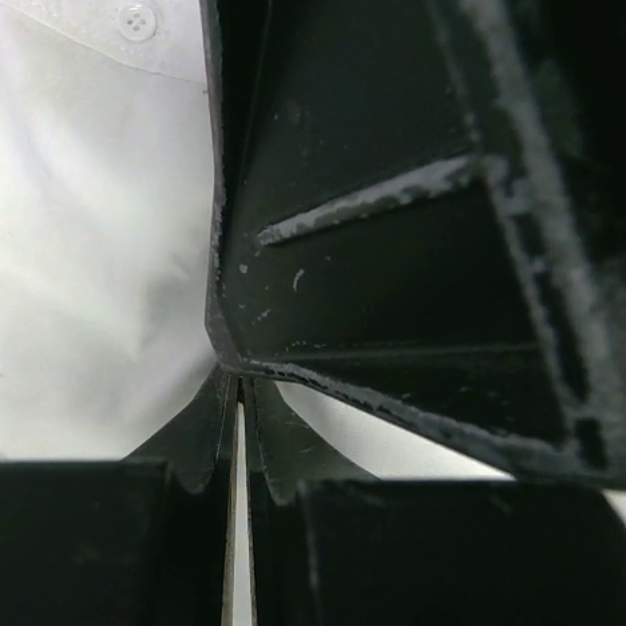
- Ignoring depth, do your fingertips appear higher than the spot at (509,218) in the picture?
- Nope.
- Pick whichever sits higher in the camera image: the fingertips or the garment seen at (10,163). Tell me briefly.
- The garment seen at (10,163) is higher in the camera image.
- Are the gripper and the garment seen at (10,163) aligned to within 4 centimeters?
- nope
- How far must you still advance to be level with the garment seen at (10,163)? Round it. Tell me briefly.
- To be level with the garment seen at (10,163), the gripper must still advance 5 centimeters.
